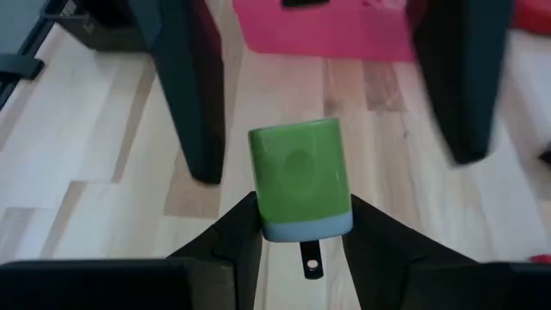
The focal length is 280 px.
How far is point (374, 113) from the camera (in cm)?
27.2
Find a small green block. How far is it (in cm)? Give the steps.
Position in the image: (300, 176)
Opposite edges: (293, 124), (310, 240)
Span in the image = sqrt((310 - 293)**2 + (240 - 124)**2) = 117 px
Actual span ~ 3.1 cm
Distance = focal length * actual span / span in the image = 280 * 3.1 / 117 = 7.4 cm
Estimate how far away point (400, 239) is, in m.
0.07
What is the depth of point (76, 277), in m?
0.04
